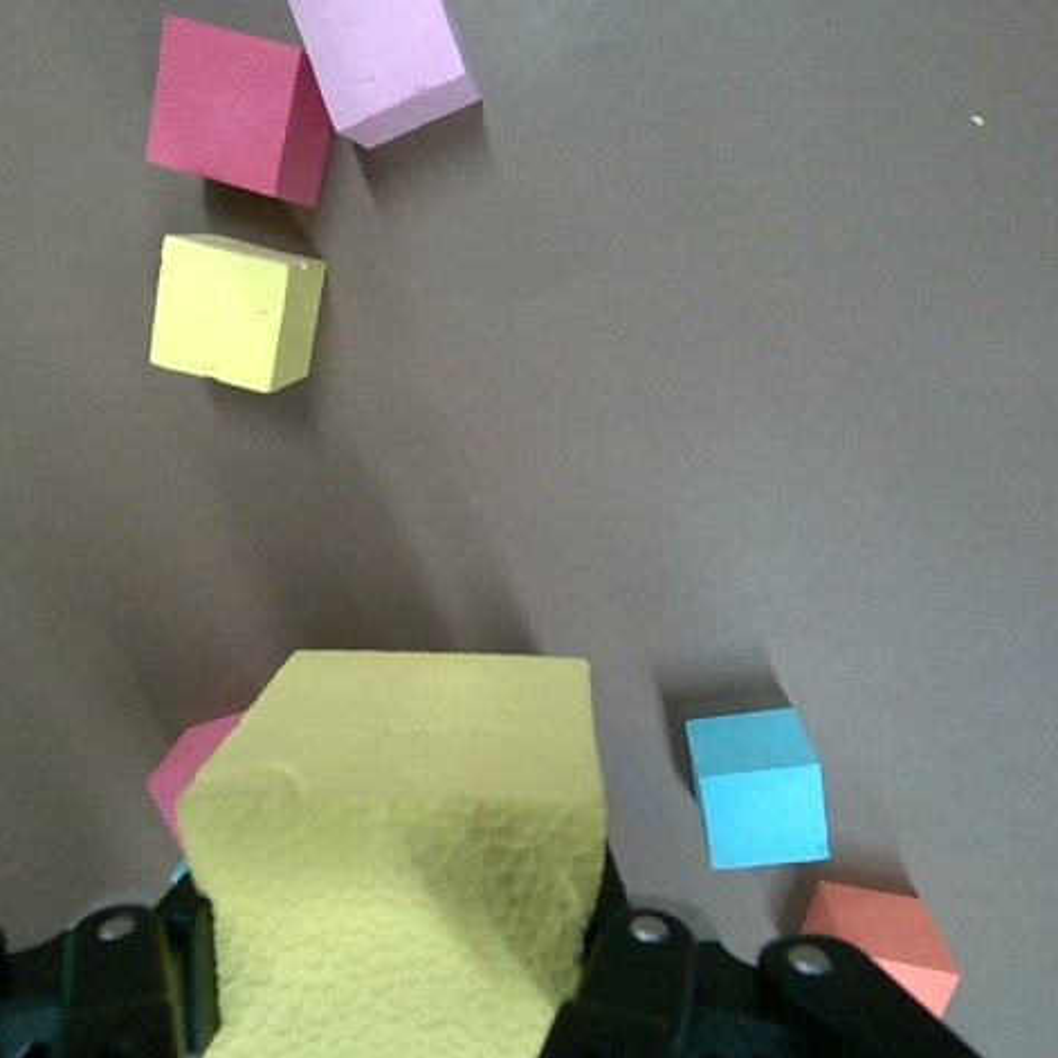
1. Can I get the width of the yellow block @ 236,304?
Approximately 76 mm.
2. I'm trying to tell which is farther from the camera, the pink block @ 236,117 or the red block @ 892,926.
The red block.
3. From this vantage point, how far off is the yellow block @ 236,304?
Approximately 390 mm.
